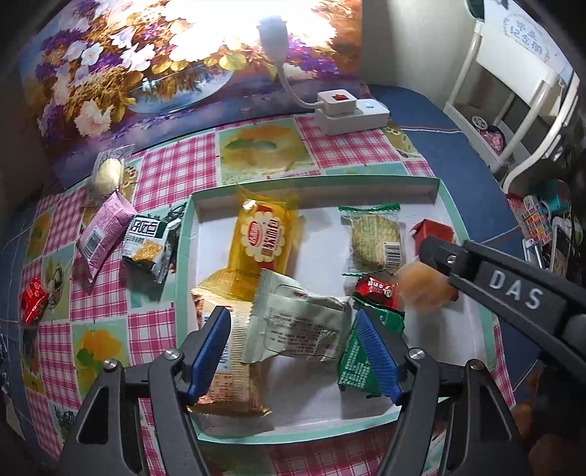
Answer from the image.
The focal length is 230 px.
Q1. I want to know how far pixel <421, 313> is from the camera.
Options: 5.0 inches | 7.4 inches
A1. 7.4 inches

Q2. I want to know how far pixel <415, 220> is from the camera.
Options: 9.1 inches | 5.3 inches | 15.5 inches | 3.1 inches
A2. 9.1 inches

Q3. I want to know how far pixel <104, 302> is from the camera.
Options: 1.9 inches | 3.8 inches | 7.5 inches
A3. 7.5 inches

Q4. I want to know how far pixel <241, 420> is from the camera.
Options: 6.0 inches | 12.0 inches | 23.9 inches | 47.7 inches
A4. 6.0 inches

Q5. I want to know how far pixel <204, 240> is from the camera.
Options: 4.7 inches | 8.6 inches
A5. 8.6 inches

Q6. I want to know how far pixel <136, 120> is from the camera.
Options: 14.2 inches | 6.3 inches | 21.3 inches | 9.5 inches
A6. 9.5 inches

